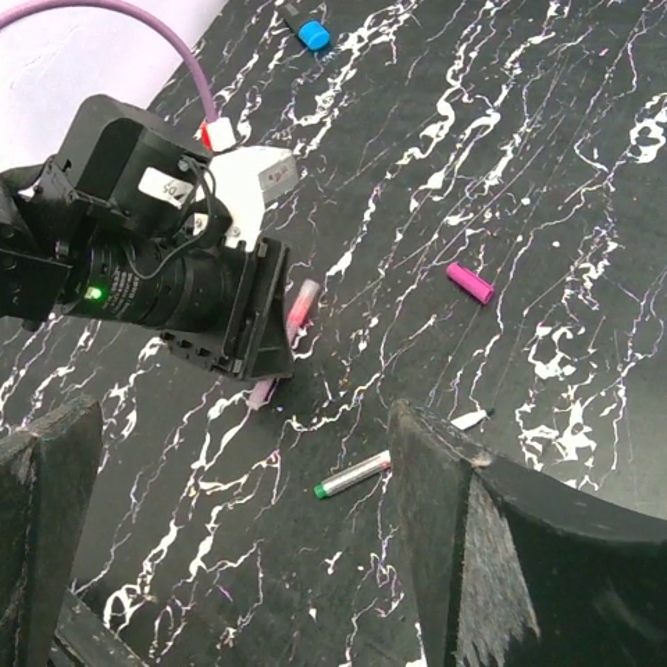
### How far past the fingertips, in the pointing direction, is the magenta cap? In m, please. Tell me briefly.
Along the tool axis, the magenta cap sits beyond the tool tip by 0.242 m.

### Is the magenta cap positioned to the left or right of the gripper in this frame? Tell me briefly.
To center on the magenta cap, the arm must translate right.

